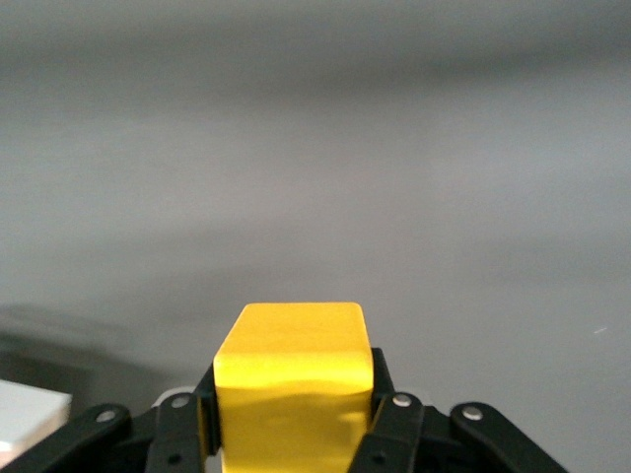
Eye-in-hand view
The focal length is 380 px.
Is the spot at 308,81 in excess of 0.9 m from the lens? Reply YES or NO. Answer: NO
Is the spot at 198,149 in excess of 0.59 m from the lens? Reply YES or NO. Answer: NO
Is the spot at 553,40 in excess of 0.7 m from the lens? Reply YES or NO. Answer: NO
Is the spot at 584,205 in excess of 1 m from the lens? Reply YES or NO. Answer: NO
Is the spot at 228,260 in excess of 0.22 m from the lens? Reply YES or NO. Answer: YES
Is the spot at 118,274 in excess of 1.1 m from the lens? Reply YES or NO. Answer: NO
